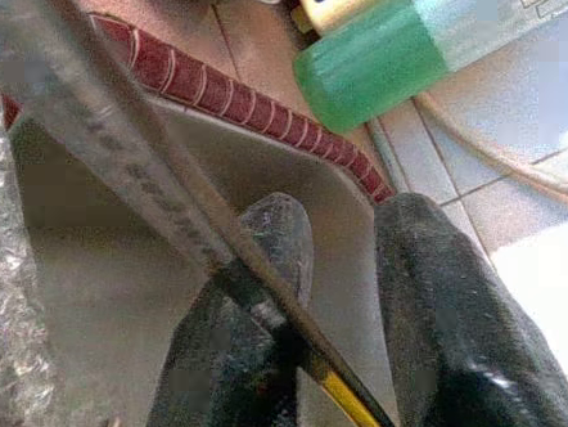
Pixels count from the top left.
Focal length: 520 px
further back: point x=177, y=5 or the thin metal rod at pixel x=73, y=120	point x=177, y=5
